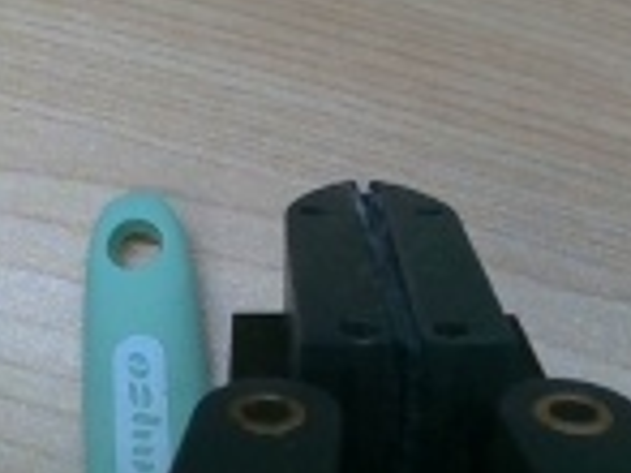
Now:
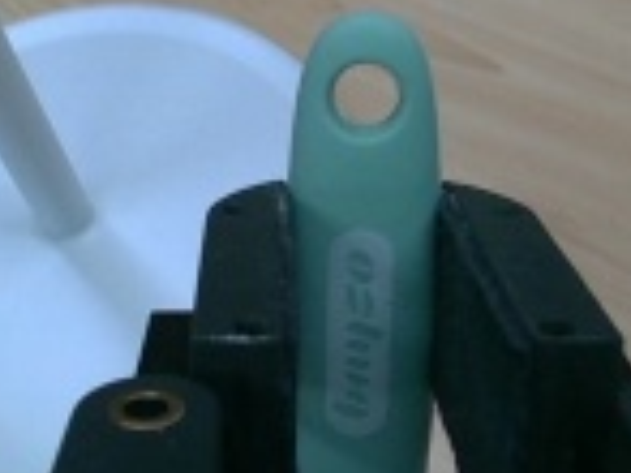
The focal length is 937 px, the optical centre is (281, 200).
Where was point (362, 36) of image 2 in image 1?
moved
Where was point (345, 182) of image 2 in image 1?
moved
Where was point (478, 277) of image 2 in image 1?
on the gripper
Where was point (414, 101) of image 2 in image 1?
moved
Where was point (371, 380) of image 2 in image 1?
moved
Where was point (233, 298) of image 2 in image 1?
on the gripper
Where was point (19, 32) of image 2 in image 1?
out of view
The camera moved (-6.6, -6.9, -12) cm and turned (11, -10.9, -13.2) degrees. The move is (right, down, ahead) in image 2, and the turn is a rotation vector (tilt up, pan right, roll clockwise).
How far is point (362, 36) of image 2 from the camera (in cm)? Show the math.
Match in image 1: it moved, so can't triangulate
Estimated depth ≈ 9.9 cm
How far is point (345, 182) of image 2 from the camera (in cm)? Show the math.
Match in image 1: it moved, so can't triangulate
Estimated depth ≈ 9.9 cm
